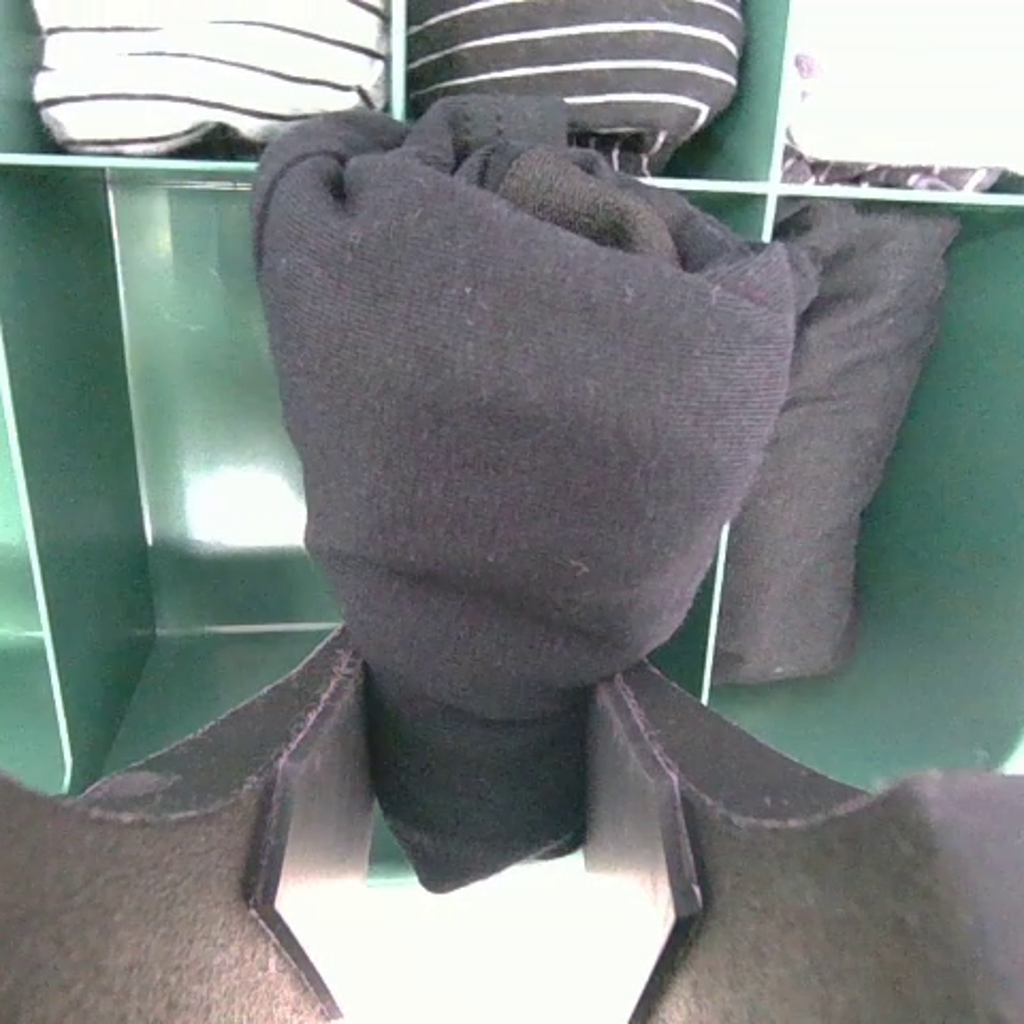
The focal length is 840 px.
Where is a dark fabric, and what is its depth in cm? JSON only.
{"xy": [532, 406], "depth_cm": 8.9}
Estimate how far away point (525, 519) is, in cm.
9.6
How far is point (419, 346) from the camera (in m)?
0.087
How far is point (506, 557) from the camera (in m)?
0.099
